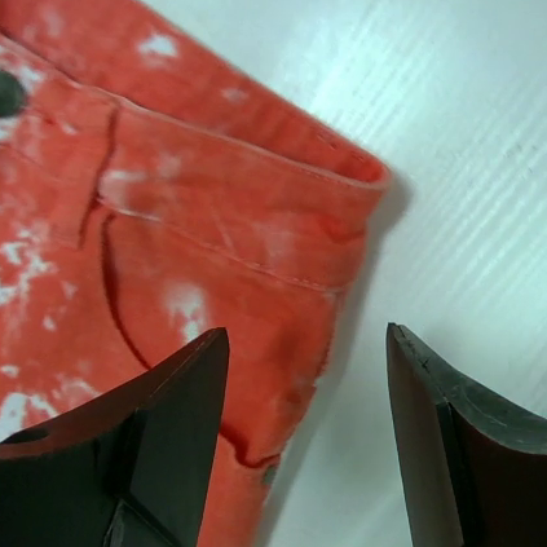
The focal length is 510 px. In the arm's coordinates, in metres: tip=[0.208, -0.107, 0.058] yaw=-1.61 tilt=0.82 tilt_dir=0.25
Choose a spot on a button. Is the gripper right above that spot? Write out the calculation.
Button: at (0, 91)
Going straight down, the gripper lands at: (338, 316)
Offset right in the image ≈ -0.136 m
Offset up in the image ≈ 0.088 m
Image right, in the arm's axes = (cos(yaw), sin(yaw)) = (cos(-1.61), sin(-1.61)) = (-0.039, -0.999)
Image up, in the arm's axes = (-sin(yaw), cos(yaw)) = (0.999, -0.039)
Move = offset right × image right + offset up × image up = -0.136 × (-0.039, -0.999) + 0.088 × (0.999, -0.039) = (0.093, 0.132) m
Goal = tip + move = (0.208, -0.107) + (0.093, 0.132) = (0.301, 0.025) m
Distance to move = √(0.093² + 0.132²) = 0.161 m
Lined up (within 0.02 m)? 0.161 ≥ 0.02, so no
